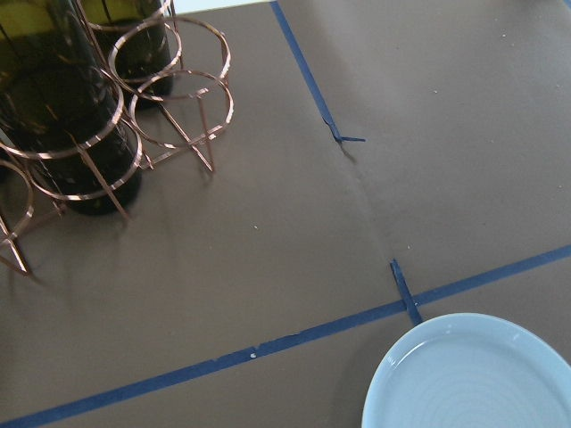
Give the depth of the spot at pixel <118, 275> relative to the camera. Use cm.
34.0 centimetres.
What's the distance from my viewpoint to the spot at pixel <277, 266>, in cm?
35.5 centimetres.
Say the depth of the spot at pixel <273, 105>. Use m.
0.433 metres.
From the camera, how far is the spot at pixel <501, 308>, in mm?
354 millimetres.
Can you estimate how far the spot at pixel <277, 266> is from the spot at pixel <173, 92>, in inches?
8.5 inches.
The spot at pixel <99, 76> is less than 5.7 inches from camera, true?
No.
